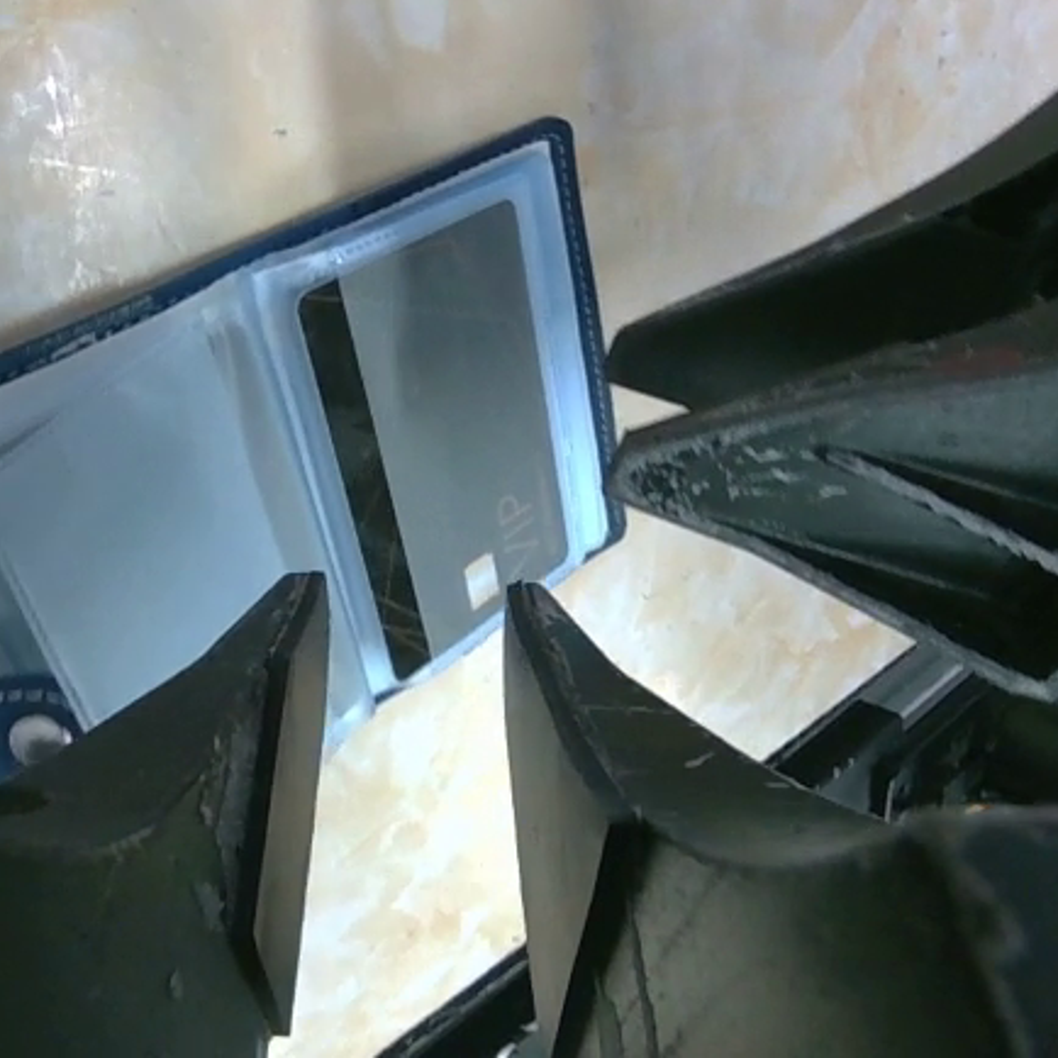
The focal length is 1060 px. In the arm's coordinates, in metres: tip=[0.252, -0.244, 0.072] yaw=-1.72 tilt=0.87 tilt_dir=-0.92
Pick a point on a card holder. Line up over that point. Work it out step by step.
Card holder: pixel (327, 410)
Where the gripper would land: (230, 521)
Gap right in the image ≈ 0.021 m
Gap up in the image ≈ 0.018 m
Image right, in the arm's axes = (cos(yaw), sin(yaw)) = (cos(-1.72), sin(-1.72)) = (-0.149, -0.989)
Image up, in the arm's axes = (-sin(yaw), cos(yaw)) = (0.989, -0.149)
Move = gap right × image right + gap up × image up = 0.021 × (-0.149, -0.989) + 0.018 × (0.989, -0.149) = (0.015, -0.023) m
New position = tip + move = (0.252, -0.244) + (0.015, -0.023) = (0.267, -0.267) m
Length of the move = √(0.015² + (-0.023)²) = 0.027 m
Already lined up (within 0.02 m)? 0.027 ≥ 0.02, so no
